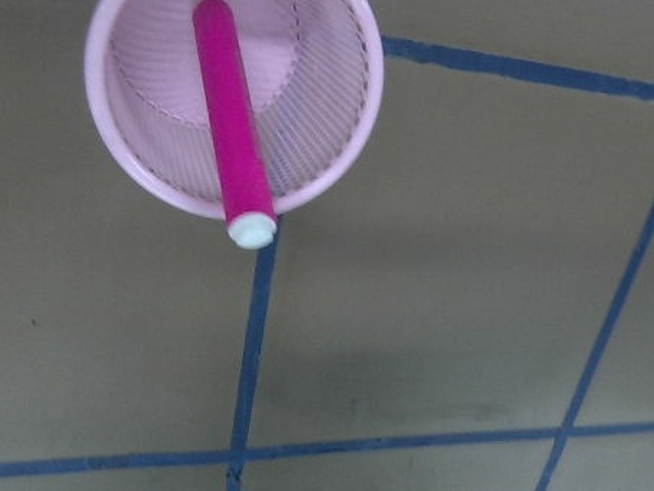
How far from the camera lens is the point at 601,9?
1.105 ft

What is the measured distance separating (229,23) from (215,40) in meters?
0.013

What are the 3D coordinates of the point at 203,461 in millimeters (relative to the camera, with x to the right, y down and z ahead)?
(-73, 129, 393)

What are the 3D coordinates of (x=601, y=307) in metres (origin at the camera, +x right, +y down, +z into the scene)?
(0.179, 0.040, 0.427)

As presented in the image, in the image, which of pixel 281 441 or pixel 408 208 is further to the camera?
pixel 281 441

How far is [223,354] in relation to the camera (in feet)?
1.195

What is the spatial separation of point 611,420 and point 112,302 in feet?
1.195

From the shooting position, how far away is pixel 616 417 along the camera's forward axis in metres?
0.481

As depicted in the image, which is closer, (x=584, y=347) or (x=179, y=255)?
(x=179, y=255)

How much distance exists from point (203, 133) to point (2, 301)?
131 millimetres

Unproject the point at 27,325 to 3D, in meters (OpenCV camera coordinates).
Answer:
(-0.145, 0.039, 0.327)

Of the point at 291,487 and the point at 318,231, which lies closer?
the point at 318,231

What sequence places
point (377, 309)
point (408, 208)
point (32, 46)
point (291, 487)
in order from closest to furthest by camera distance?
point (32, 46) < point (408, 208) < point (377, 309) < point (291, 487)

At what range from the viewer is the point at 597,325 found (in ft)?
1.425

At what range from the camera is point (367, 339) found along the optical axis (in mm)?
386

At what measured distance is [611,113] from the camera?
365mm

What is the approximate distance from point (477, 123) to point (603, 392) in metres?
0.238

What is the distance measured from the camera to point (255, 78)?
0.977ft

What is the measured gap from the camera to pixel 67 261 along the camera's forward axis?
318mm

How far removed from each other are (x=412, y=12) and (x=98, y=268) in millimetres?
191

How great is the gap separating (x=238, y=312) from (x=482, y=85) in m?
0.172

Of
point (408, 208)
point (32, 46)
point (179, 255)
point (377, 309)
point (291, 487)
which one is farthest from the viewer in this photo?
point (291, 487)

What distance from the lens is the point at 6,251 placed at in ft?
1.013
